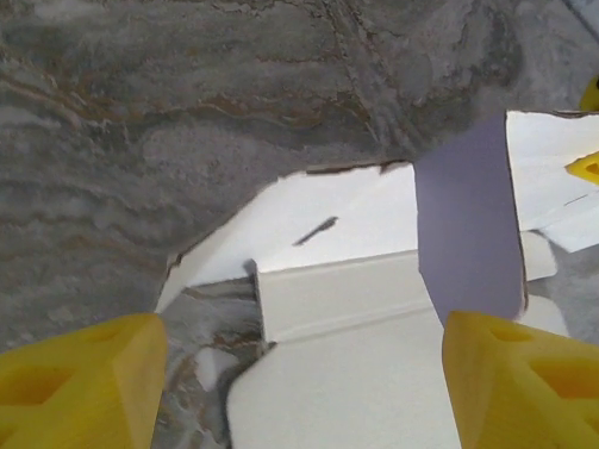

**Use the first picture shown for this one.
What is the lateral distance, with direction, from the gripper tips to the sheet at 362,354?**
Right: 3.6 cm

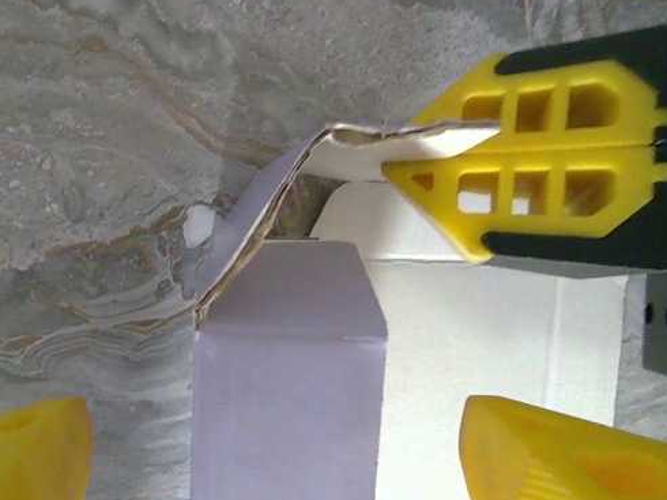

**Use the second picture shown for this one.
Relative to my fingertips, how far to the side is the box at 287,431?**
Right: 0.3 cm

